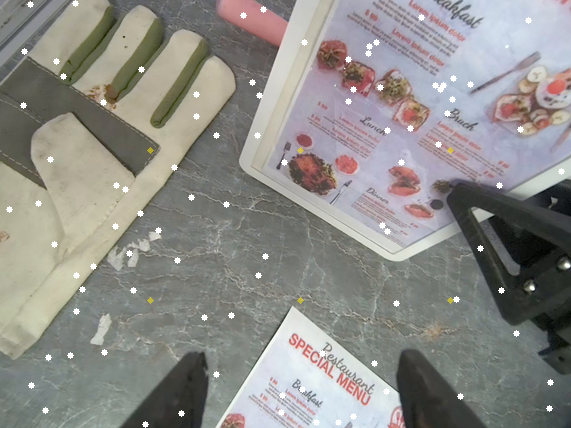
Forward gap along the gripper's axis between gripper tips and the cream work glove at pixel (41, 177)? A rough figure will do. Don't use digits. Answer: Fourteen centimetres
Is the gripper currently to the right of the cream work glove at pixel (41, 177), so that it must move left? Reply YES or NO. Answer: YES
